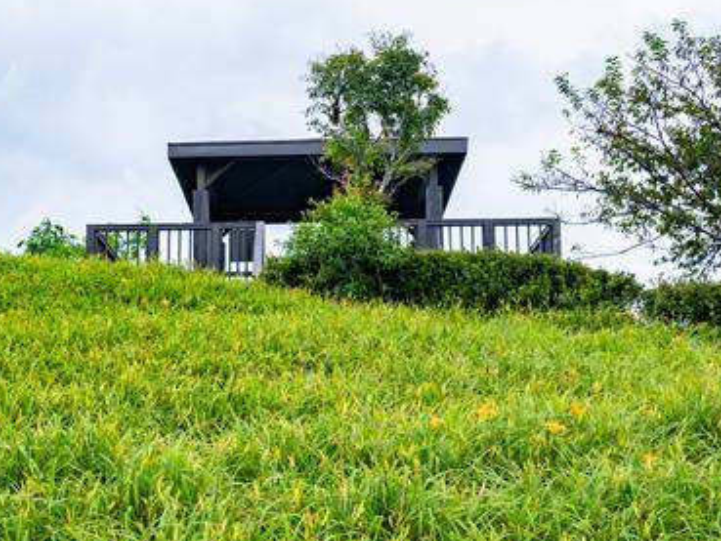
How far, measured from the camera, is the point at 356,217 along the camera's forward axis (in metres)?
10.8

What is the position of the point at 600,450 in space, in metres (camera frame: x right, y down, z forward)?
(0.92, 0.73, 3.86)

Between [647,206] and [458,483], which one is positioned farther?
[647,206]

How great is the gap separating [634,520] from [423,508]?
0.68m

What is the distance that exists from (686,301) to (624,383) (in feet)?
14.3

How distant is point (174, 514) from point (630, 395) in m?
2.87

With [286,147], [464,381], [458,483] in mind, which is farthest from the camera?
[286,147]

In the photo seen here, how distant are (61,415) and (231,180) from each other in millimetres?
15933

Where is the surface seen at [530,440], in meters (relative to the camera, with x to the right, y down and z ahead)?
(0.65, 0.70, 3.84)

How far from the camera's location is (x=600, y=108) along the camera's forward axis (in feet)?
58.1

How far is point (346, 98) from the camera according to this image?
59.5 ft

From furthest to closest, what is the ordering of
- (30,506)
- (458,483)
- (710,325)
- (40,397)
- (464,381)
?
(710,325) → (464,381) → (40,397) → (458,483) → (30,506)

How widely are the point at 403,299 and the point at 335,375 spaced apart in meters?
5.56

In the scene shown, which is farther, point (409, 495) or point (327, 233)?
point (327, 233)

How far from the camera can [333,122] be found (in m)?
18.5

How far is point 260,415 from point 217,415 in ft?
0.81

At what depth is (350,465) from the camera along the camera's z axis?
11.3 ft

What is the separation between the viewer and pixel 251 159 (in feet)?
57.4

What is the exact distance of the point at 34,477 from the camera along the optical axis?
2959 mm

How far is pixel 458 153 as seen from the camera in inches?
716

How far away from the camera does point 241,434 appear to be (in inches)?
144

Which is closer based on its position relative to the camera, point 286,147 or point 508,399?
point 508,399

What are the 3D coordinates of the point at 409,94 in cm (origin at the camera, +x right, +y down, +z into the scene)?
(79, -350, 1816)
